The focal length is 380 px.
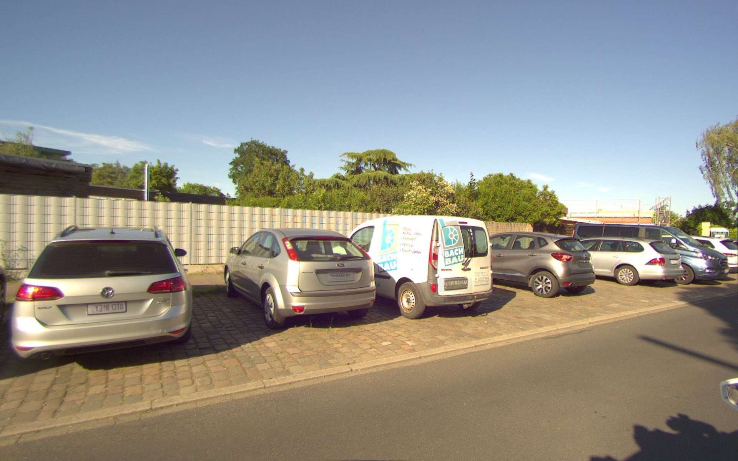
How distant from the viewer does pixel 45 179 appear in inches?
429

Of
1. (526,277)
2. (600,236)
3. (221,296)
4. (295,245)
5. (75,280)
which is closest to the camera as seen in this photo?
(75,280)

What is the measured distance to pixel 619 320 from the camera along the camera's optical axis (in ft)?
22.4

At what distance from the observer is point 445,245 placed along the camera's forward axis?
6454 mm

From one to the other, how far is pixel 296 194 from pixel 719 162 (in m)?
42.1

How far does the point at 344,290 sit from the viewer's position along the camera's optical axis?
566 centimetres

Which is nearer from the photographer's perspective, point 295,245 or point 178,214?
point 295,245

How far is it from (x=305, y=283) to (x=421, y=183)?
1167 centimetres

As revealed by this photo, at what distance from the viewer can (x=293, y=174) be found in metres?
21.4

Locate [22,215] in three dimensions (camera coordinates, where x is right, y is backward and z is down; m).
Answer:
(-7.98, -8.64, -0.40)

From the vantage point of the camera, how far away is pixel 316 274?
5530 millimetres

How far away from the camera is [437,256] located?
21.0 ft

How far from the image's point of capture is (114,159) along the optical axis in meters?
60.5

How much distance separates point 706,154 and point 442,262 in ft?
154

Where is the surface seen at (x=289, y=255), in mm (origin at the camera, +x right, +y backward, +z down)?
(-1237, -5686, 319)

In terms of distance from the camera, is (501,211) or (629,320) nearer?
(629,320)

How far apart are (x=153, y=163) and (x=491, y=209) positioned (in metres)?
54.0

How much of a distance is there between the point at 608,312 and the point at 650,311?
3.02 ft

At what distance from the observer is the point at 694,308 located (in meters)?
8.03

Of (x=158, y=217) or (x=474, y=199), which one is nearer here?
(x=158, y=217)

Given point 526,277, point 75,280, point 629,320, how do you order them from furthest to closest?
point 526,277, point 629,320, point 75,280

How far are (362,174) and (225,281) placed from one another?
1242 centimetres

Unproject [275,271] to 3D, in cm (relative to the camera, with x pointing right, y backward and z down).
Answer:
(-139, -547, 53)
